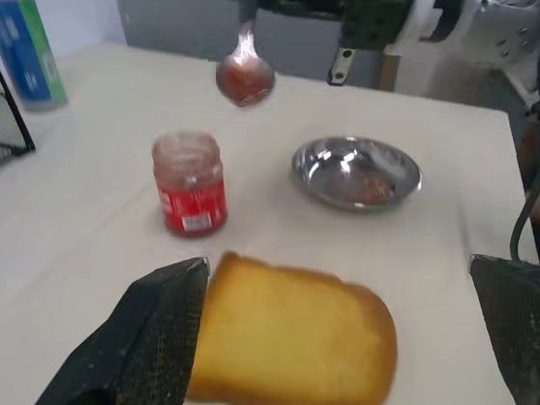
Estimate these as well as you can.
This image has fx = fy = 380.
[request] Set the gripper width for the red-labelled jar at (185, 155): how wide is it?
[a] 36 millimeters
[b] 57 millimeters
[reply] [b]
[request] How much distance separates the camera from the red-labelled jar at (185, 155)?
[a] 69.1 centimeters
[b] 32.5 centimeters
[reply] [b]
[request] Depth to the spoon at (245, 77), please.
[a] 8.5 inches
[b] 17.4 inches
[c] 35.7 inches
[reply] [a]
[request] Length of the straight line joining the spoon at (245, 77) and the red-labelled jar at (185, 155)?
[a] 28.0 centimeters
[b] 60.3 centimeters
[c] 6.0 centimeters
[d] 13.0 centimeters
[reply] [d]
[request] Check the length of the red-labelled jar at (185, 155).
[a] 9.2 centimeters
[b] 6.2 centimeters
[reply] [a]
